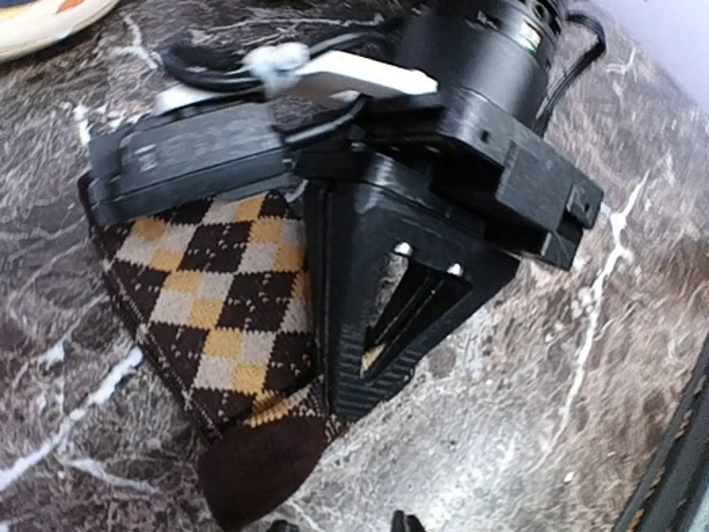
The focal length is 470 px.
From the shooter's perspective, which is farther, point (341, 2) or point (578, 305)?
point (341, 2)

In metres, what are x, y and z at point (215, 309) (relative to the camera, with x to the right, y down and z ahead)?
(-0.051, 0.016, 0.166)

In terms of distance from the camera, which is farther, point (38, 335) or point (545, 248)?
point (38, 335)

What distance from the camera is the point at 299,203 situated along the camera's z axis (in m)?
0.194

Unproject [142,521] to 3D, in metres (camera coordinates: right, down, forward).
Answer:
(-0.073, 0.089, 0.133)

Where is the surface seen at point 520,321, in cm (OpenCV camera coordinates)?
(8.3, 2.7, 22.2)

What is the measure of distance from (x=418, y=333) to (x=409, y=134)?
69mm

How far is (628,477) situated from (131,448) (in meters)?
0.238

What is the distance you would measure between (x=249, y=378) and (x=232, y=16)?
0.235 metres

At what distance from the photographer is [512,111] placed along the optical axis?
0.134 metres

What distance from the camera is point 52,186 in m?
0.179

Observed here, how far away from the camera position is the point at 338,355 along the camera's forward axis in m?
0.147

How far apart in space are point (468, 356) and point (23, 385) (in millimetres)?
187

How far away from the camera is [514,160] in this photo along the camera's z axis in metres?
0.108

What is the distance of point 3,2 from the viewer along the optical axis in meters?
0.199

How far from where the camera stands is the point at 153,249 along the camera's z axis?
0.549 feet

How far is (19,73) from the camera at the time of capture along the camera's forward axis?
0.201 metres

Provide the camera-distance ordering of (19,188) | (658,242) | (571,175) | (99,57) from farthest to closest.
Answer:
(658,242) → (99,57) → (19,188) → (571,175)

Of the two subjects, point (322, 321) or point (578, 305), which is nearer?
point (322, 321)

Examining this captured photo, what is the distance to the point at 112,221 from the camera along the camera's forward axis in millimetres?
108

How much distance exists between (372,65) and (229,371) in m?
0.112

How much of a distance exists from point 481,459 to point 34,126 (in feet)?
0.872

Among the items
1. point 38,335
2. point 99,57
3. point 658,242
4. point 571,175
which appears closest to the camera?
point 571,175
